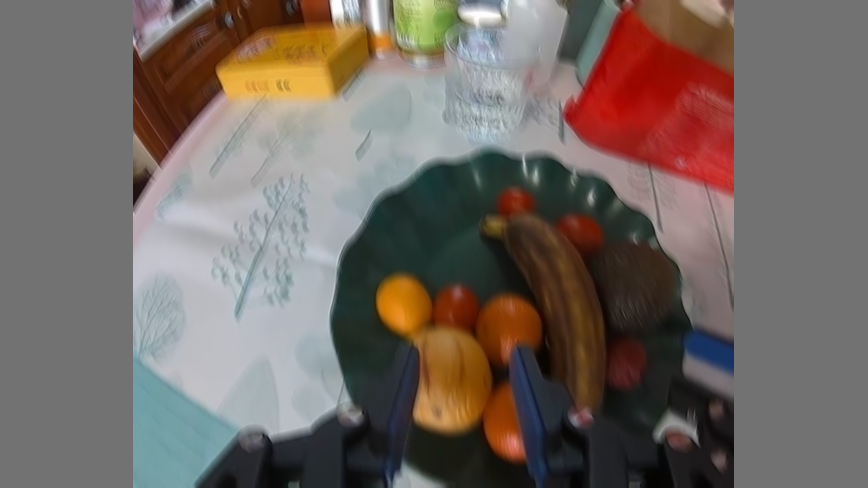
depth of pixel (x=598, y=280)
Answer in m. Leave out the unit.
0.178
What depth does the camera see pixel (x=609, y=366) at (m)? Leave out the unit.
0.167
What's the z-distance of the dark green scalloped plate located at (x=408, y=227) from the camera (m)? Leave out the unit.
0.232
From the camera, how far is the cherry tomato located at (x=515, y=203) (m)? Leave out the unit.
0.235
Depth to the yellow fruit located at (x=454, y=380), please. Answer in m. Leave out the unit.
0.144
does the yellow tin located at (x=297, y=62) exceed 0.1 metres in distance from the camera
yes
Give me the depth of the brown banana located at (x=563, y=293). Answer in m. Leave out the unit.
0.167
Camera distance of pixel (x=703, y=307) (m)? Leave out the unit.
0.211
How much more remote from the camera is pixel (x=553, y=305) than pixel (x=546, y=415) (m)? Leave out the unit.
0.094
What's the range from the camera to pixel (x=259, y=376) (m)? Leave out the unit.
0.195
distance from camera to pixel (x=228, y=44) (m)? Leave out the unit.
0.981
